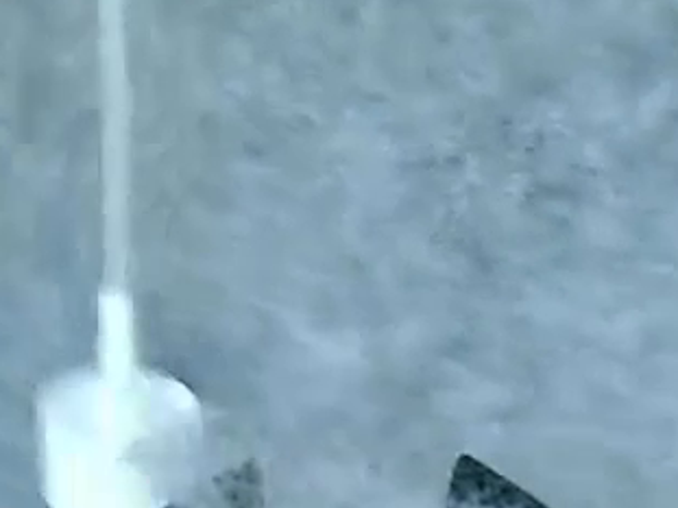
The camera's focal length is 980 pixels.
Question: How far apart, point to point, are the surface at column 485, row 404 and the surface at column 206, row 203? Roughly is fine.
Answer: 5 centimeters

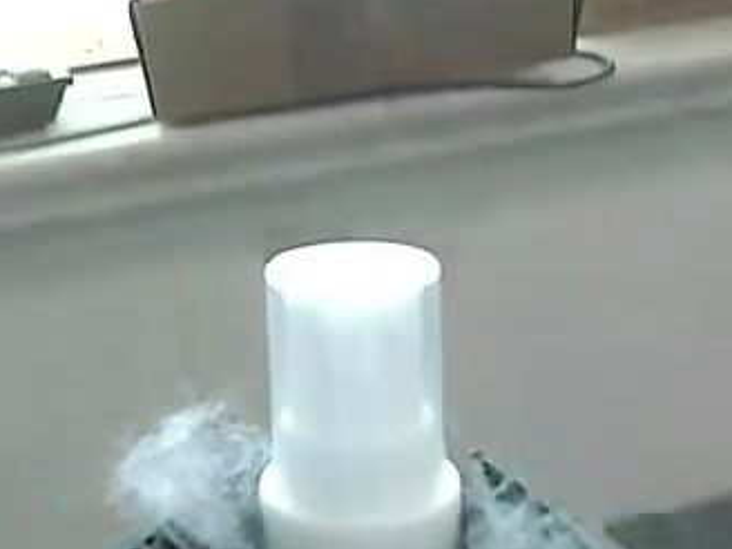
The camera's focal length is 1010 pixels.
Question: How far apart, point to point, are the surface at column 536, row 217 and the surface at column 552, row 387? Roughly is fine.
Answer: 10 centimeters

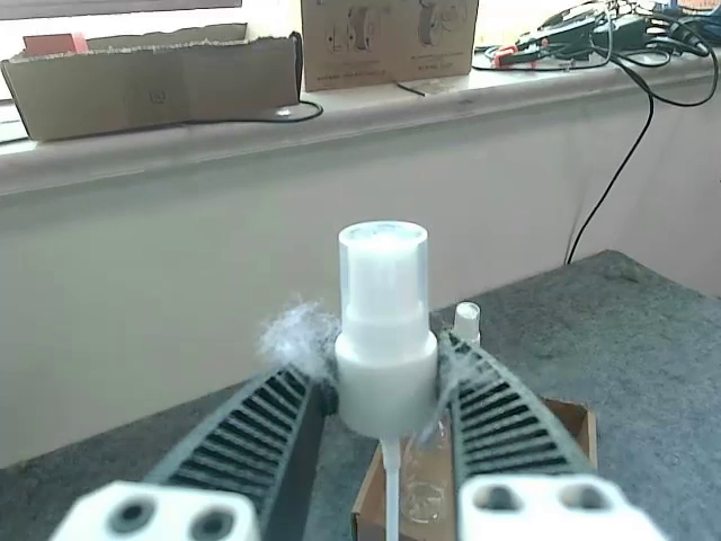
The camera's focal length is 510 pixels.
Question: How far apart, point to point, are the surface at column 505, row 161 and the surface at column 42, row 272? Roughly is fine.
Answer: 43 centimeters

